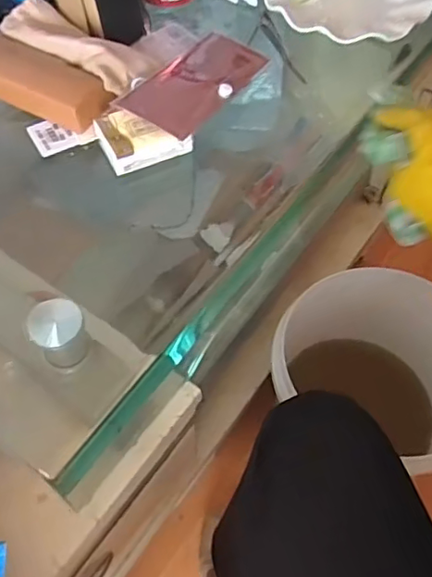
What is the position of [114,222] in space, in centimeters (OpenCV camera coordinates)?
(-14.8, -9.5, 81.4)

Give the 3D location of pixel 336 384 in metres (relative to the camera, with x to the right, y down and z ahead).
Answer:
(0.181, 0.146, 0.860)

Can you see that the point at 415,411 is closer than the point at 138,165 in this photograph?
No

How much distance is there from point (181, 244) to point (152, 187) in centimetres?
9.8

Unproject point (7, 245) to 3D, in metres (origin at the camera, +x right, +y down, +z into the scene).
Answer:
(-0.303, -0.062, 0.812)

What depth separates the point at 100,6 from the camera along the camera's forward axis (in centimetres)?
55.5

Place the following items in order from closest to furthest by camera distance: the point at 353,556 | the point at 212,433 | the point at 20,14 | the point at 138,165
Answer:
1. the point at 353,556
2. the point at 138,165
3. the point at 20,14
4. the point at 212,433

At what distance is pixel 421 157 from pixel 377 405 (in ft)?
1.572

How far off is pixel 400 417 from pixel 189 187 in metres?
0.457

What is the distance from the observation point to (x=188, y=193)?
81.6 centimetres

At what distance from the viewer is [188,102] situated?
1.709 ft

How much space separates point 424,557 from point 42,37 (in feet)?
1.866

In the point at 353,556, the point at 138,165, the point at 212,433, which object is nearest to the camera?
the point at 353,556

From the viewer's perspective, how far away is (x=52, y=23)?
0.580m

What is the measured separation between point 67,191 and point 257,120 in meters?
0.310

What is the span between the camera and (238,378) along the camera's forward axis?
2.732ft

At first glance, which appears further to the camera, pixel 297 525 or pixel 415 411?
pixel 415 411

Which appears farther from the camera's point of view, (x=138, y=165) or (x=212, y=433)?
(x=212, y=433)

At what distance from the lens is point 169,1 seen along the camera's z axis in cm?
62.8

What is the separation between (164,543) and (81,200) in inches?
20.08

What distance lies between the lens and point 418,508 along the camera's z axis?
463 millimetres

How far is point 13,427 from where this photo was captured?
1.604 feet

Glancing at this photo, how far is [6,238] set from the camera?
813mm
